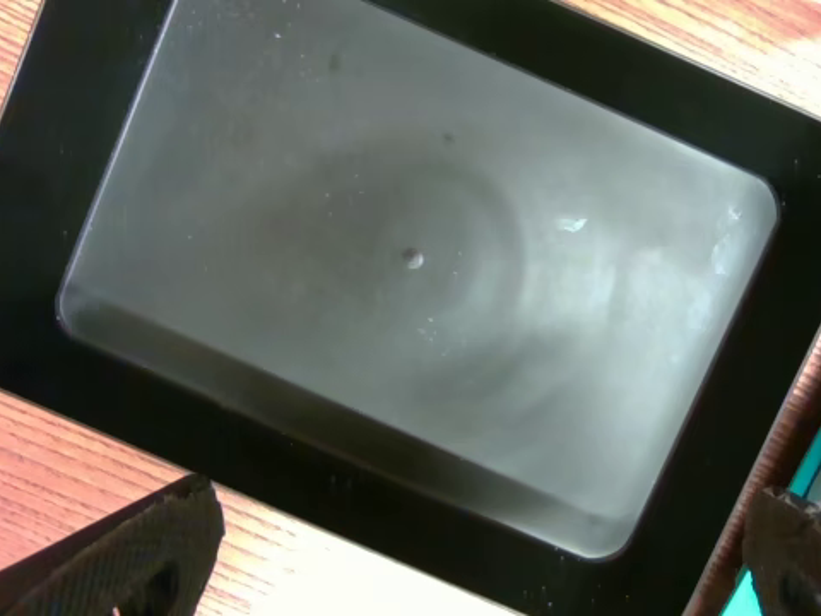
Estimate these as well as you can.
If the gripper moves 230 mm in the direction it points, is it still short of the black tray located at x=40, y=204, or not?

no

Compute the x-y correction (end-effector frame, no approach) needed to point the gripper at the black tray located at x=40, y=204. Give it in mm. Answer in a sentence.

Relative to where the gripper currently aims, the black tray located at x=40, y=204 lies 164 mm to the left and 18 mm up.

